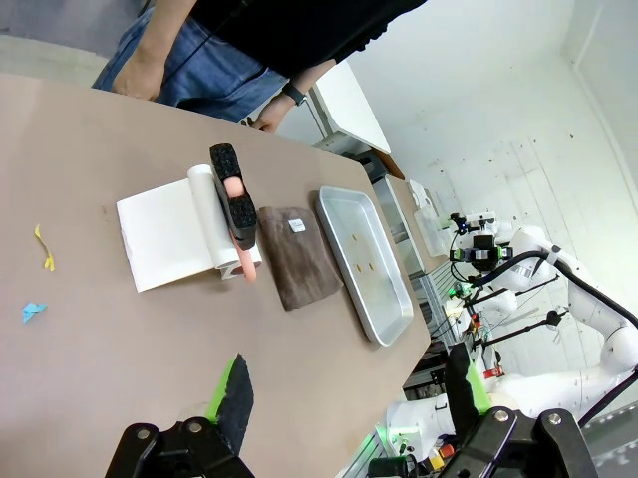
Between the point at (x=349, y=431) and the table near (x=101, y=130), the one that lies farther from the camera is the point at (x=349, y=431).
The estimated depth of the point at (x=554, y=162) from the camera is 2.90 m.
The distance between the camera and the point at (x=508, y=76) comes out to 3.01 m.
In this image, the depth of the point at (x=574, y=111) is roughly 2.72 m.
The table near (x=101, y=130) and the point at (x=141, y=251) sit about 0.16 m from each other.
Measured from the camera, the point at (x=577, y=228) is 2.84 m away.
